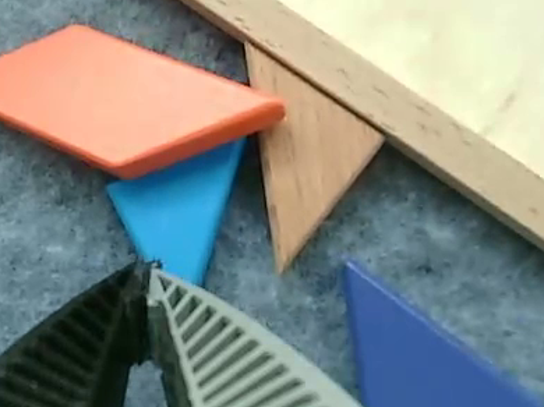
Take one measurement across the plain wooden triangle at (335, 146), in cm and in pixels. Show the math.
True span ≈ 2.3 cm
Edge pixels: (262, 157), (383, 140)
Apparent span = √((383 − 262)² + (157 − 140)²) = 122 px
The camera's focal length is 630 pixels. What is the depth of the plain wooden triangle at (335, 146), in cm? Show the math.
Depth = focal length × true span / apparent span = 630 × 2.3 / 122 = 11.9 cm
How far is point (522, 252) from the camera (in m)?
0.122
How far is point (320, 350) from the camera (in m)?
0.127
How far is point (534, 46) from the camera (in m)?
0.122
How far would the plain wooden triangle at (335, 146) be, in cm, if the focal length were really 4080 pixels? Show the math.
Depth = focal length × true span / apparent span = 4080 × 2.3 / 122 = 76.9 cm
